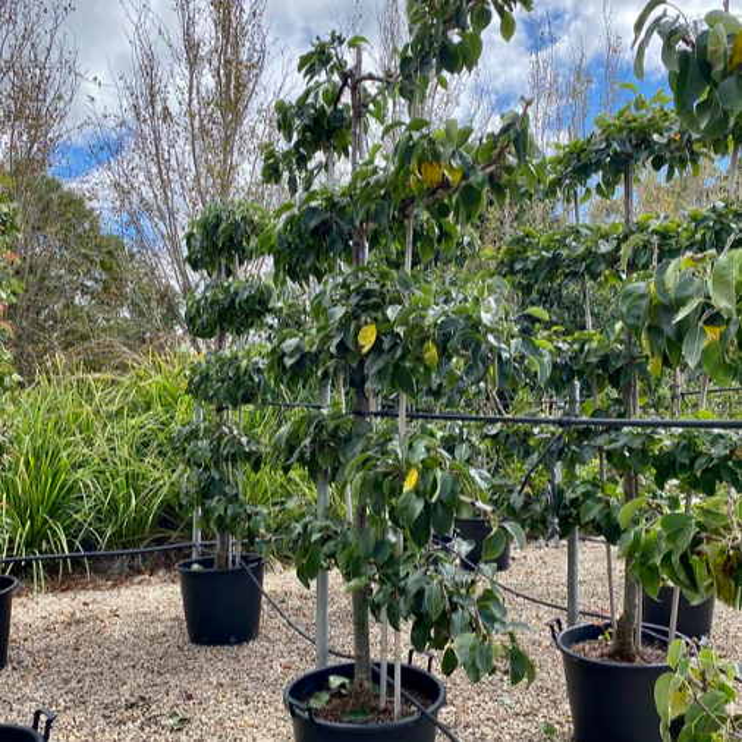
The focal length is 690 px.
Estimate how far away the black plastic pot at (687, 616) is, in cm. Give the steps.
Edges: (642, 603), (712, 620)
True size: about 34.0 cm
Size in pixels = sqrt((712 - 642)^2 + (620 - 603)^2) = 72 px
Distance from the camera = focal length * true size / size in pixels = 690 * 34.0 / 72 = 325.8 cm
